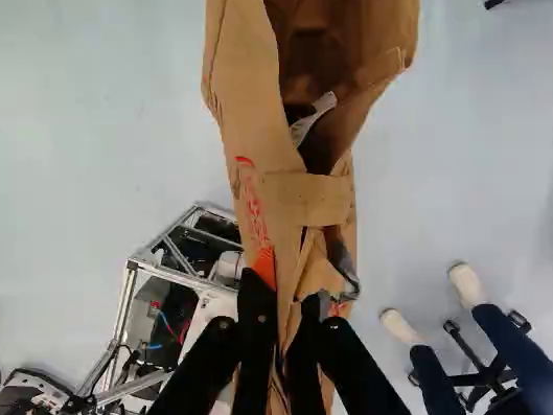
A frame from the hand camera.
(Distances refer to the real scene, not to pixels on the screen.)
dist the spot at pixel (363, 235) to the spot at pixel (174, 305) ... 0.833 m
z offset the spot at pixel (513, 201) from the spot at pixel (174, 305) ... 0.389 m
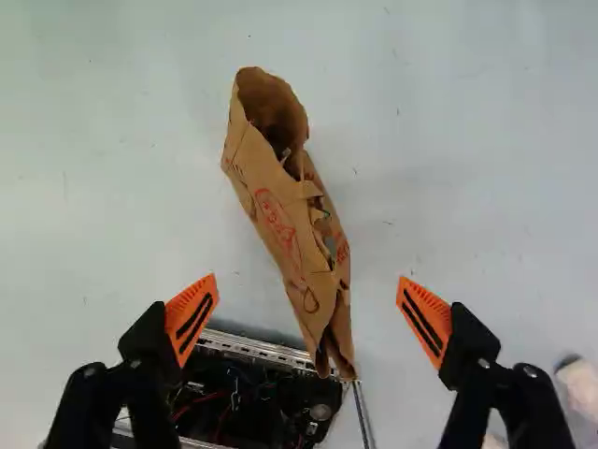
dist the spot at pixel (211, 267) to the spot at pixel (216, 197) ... 0.194 m
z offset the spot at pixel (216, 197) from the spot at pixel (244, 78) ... 0.330 m
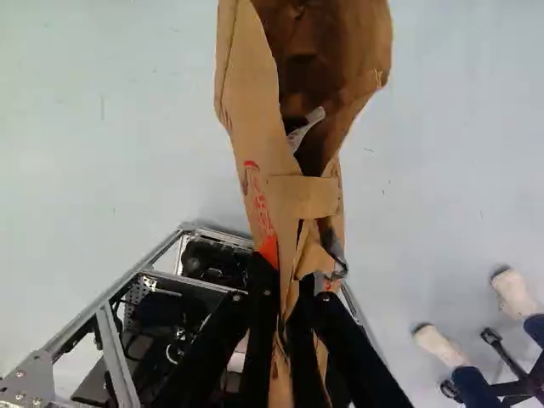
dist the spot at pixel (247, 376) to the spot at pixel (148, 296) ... 0.404 m
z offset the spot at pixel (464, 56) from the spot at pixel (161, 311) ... 0.200 m
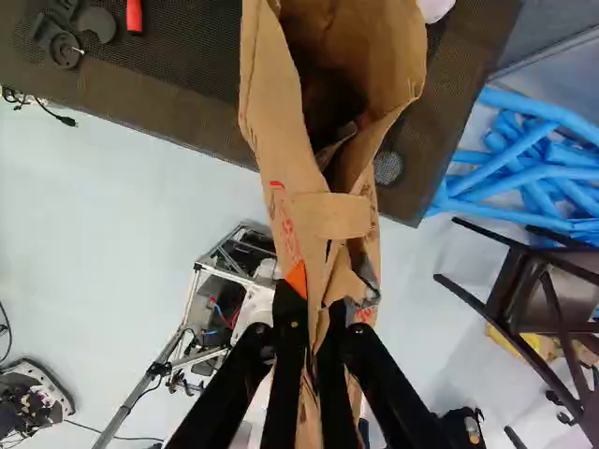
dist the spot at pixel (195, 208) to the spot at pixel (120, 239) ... 0.495 m
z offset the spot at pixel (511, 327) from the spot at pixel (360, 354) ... 0.739 m
